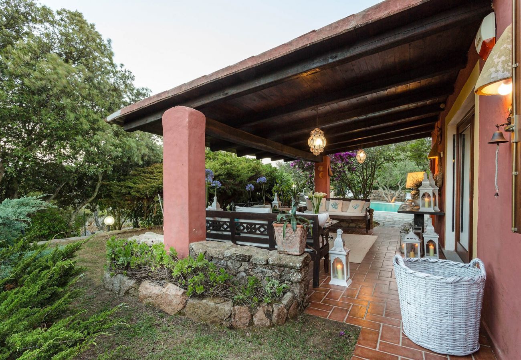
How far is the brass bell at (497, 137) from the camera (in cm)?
151.6
